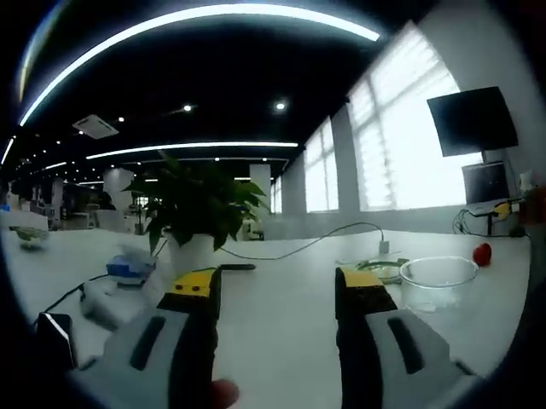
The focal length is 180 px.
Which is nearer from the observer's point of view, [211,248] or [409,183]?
[211,248]

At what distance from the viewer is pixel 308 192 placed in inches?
172.73

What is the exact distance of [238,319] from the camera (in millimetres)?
239

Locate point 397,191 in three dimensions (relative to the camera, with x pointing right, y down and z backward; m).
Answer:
(1.250, -0.045, -1.606)

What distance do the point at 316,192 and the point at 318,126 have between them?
147.1 centimetres

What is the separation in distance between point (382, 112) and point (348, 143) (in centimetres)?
85.7

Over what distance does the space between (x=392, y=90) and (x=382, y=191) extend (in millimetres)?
1200

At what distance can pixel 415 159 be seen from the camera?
4.355ft

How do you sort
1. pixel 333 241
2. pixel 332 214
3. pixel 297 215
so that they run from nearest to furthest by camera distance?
1. pixel 333 241
2. pixel 332 214
3. pixel 297 215

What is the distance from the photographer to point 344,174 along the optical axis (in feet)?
8.829

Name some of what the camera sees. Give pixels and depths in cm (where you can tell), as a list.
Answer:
- white counter (281, 298): 32.4 cm
- clear round glass container (436, 282)
- small round red tomato (483, 253)
- black cable (299, 250)
- white pot (191, 252): 39.6 cm

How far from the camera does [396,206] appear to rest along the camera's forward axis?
1.608 meters

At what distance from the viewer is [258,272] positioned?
49.8cm

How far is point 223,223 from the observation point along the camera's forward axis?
0.414 m

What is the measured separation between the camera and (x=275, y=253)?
752mm

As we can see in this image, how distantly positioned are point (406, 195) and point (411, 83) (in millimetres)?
1173

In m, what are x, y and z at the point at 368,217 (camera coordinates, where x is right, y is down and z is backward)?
(1.148, 0.282, -2.077)

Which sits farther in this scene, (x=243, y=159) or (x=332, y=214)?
(x=243, y=159)
